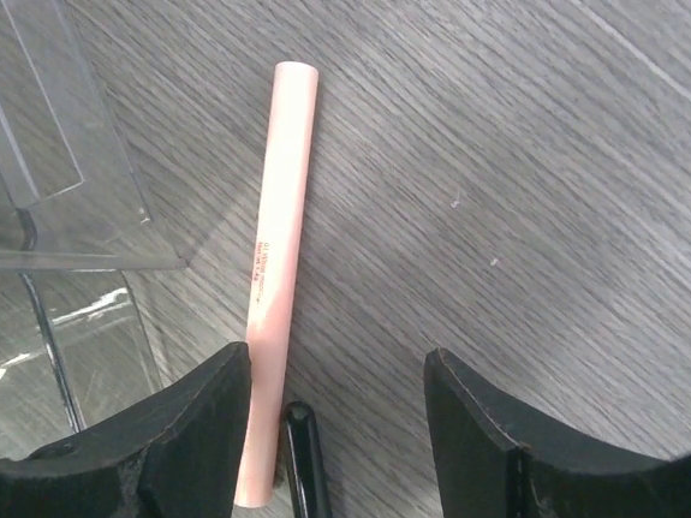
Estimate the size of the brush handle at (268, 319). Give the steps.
True span ≈ 13.1 cm
Endpoints: (248, 506), (297, 62)
Apparent span = √((297 − 248)² + (506 − 62)²) = 447 px
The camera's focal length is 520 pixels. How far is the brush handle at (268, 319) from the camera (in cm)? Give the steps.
Depth = focal length × true span / apparent span = 520 × 13.1 / 447 = 15.2 cm
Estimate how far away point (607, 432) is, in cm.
15.4
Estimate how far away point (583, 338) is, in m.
0.154
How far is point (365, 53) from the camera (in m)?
0.156
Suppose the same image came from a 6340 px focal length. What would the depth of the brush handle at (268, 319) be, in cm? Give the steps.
Depth = focal length × true span / apparent span = 6340 × 13.1 / 447 = 185.8 cm
